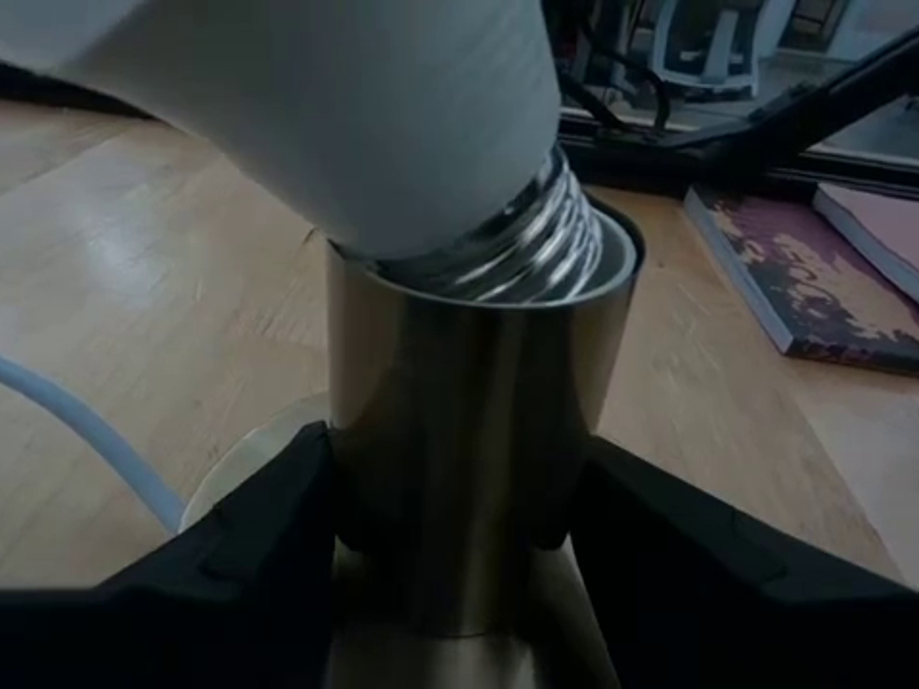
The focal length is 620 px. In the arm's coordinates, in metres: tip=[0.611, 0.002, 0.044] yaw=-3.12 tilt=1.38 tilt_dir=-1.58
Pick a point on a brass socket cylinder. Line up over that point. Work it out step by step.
Brass socket cylinder: pixel (470, 383)
Going straight down, the gripper lands at: (427, 580)
Gap right in the picture ≈ -0.007 m (measured parallel to the ground, though from here the point appears right of the landing spot)
Gap up in the picture ≈ -0.028 m (measured parallel to the ground, though from here the point appears above the landing spot)
Picture right, in the arm's axes = (cos(yaw), sin(yaw)) = (cos(-3.12), sin(-3.12)) = (-1.000, -0.022)
Picture up, in the arm's axes = (-sin(yaw), cos(yaw)) = (0.022, -1.000)
Move = gap right · picture right + gap up · picture up = -0.007 · (-1.000, -0.022) + (-0.028) · (0.022, -1.000) = (0.006, 0.028) m
Goal = tip + move = (0.611, 0.002) + (0.006, 0.028) = (0.617, 0.030) m
Length of the move = √(0.006² + 0.028²) = 0.029 m
Already lined up (within 0.02 m)? 0.029 ≥ 0.02, so no
